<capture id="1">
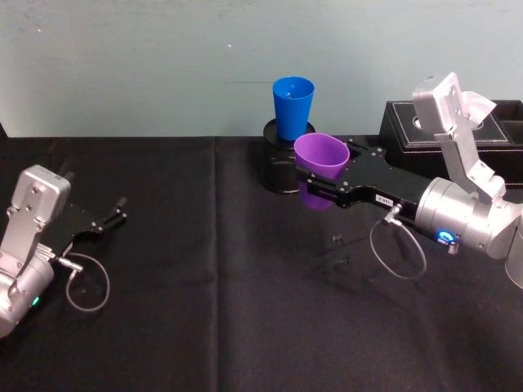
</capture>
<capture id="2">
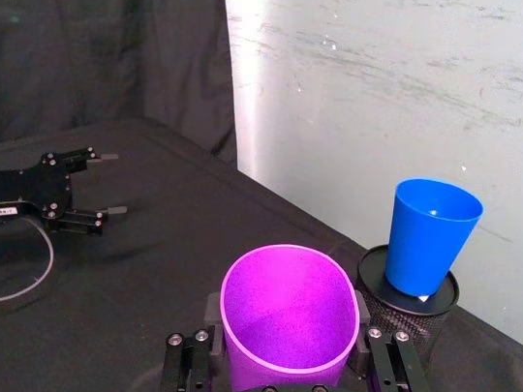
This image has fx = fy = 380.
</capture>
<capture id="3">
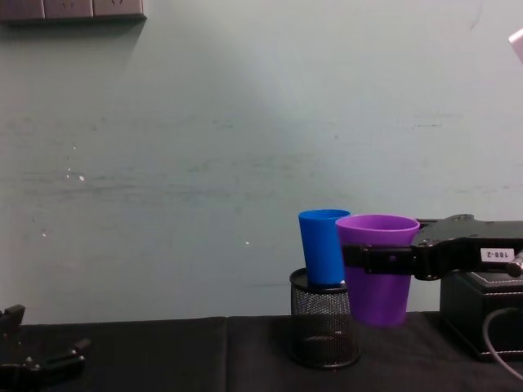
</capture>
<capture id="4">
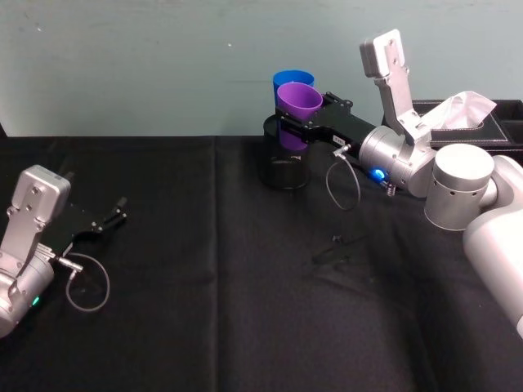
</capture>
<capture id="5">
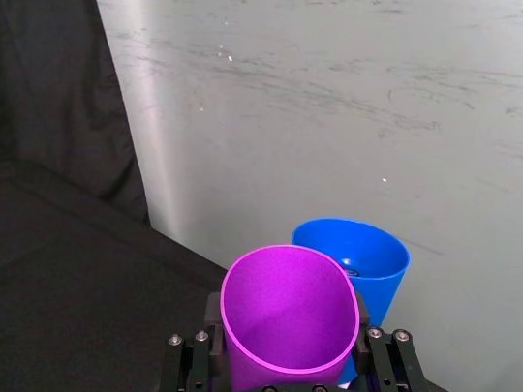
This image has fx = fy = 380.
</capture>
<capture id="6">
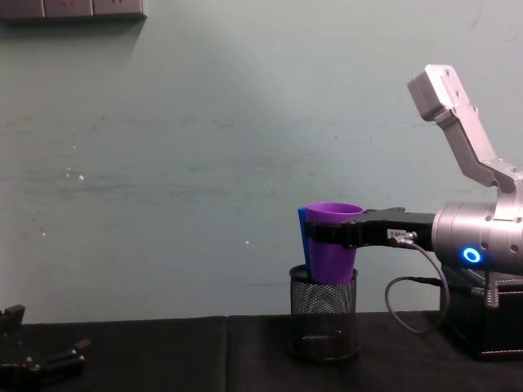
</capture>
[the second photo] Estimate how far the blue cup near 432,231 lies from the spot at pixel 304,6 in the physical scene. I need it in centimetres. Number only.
67.8
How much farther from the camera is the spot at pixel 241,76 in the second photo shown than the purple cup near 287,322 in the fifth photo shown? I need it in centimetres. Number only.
84.5
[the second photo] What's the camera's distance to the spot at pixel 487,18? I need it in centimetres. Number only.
54.9
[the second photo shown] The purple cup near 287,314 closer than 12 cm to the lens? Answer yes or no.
no
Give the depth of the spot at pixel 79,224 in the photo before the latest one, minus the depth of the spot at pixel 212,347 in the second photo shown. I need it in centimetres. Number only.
39.4
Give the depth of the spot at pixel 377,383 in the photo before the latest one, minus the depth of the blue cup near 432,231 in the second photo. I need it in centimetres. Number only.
-14.3
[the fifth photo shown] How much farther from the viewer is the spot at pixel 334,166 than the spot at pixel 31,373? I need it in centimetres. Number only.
29.5
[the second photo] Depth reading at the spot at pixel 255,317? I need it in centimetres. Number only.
17.4
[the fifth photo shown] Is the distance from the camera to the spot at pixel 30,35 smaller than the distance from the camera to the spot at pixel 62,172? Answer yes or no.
yes
